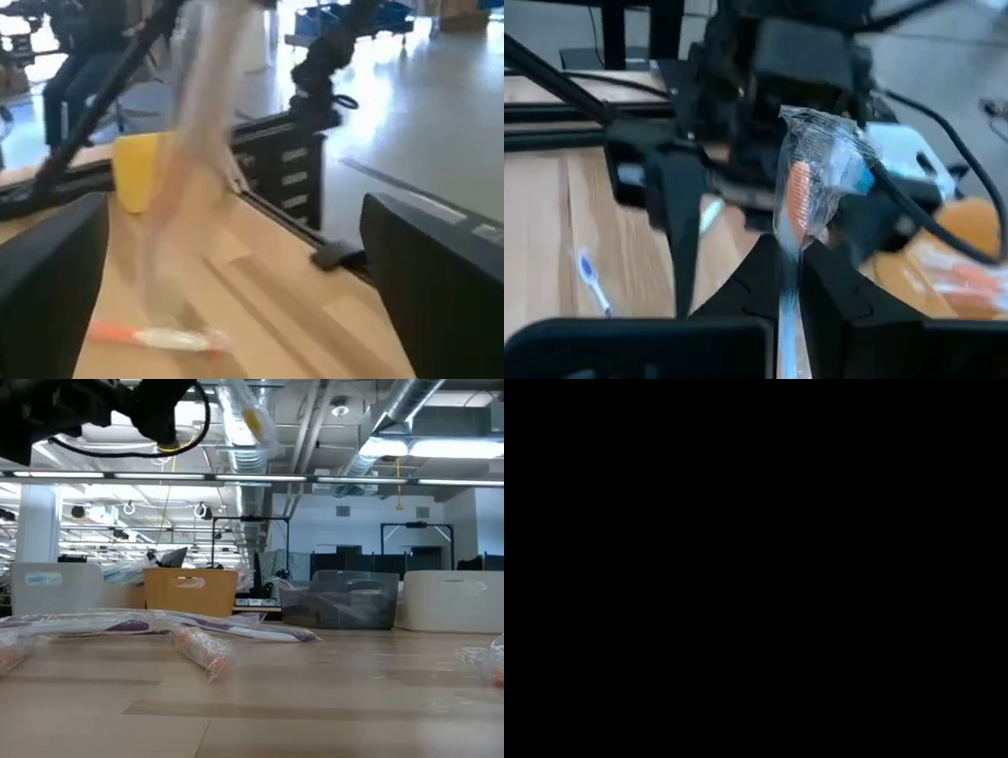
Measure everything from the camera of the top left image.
Please give the horizontal and the vertical move that line up the jaws with the hanging wrapped toothbrush @ (205, 113). I need it in centimetres. Round it. Positive means right and down. Answer: [-1, -2]
